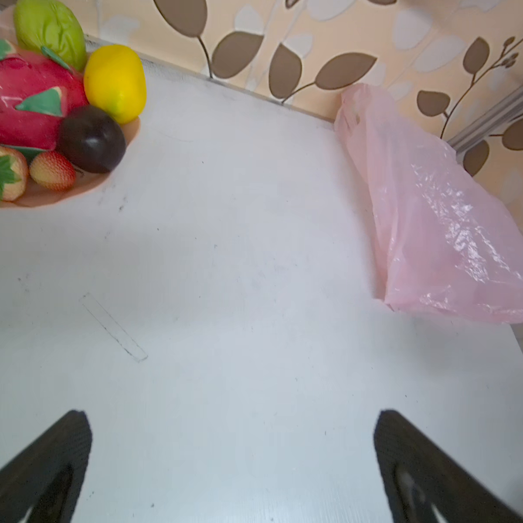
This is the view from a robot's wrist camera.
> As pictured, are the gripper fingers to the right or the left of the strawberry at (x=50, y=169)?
right
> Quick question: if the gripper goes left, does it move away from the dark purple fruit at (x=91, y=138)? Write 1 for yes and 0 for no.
0
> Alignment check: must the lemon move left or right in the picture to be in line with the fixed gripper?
right
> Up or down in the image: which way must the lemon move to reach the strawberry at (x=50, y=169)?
down
